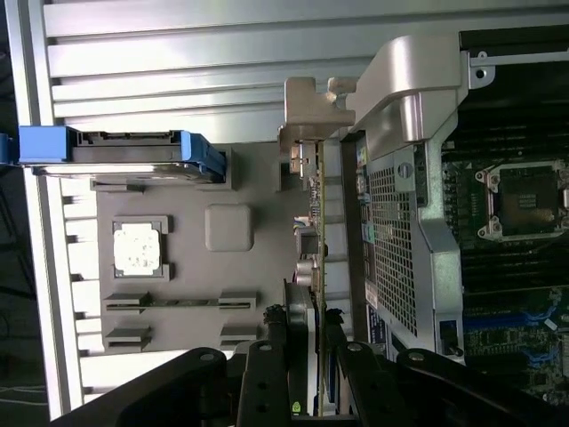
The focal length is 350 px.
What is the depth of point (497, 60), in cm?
18.9
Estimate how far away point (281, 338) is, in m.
0.120
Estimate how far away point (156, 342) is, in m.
0.356
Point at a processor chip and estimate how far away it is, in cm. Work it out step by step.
Pixel: (528, 196)
Edge pixels: (525, 168), (530, 233)
Span in pixels = √((530 − 525)² + (233 − 168)²) = 65 px
Actual span ≈ 6.4 cm
Depth = focal length × actual span / span in pixels = 350 × 6.4 / 65 = 34.5 cm
